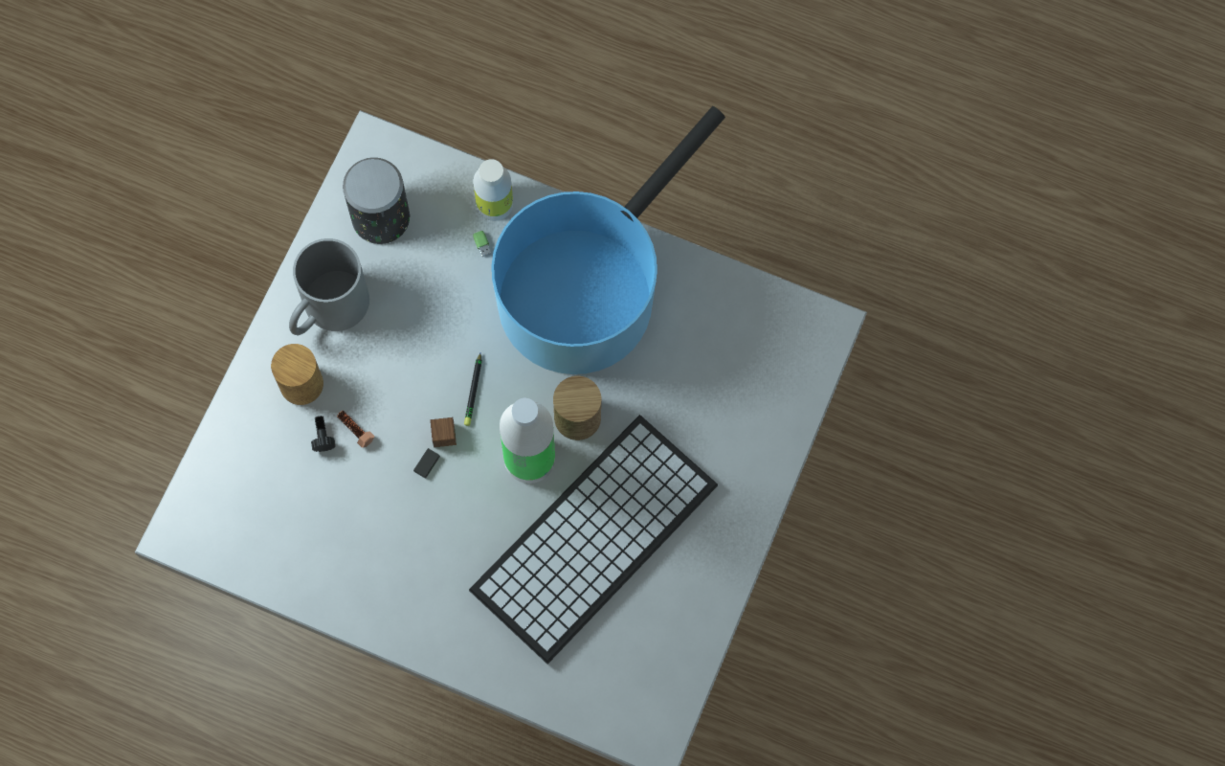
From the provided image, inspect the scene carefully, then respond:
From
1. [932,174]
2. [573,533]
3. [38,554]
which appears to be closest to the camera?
[573,533]

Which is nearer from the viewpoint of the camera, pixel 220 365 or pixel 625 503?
pixel 625 503

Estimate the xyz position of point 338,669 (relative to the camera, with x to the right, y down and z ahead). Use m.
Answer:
(-0.430, 0.449, 3.330)

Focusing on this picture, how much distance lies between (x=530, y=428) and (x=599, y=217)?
0.34 metres

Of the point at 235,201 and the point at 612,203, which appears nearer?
the point at 612,203

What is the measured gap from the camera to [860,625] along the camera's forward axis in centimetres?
336.0

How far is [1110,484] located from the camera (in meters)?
3.44

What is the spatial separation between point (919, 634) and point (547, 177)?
3.219 feet

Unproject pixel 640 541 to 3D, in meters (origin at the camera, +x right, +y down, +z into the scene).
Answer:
(0.034, 0.191, 2.557)

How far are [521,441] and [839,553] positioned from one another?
1.07m

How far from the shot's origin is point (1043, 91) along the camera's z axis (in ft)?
11.98

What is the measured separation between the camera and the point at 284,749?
3291 mm

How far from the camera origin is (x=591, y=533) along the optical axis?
2.56 meters

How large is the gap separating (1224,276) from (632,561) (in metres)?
1.47

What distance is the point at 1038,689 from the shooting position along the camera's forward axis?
3.33 meters

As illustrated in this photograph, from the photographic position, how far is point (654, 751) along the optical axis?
98.28 inches

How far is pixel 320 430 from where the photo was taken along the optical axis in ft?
8.51
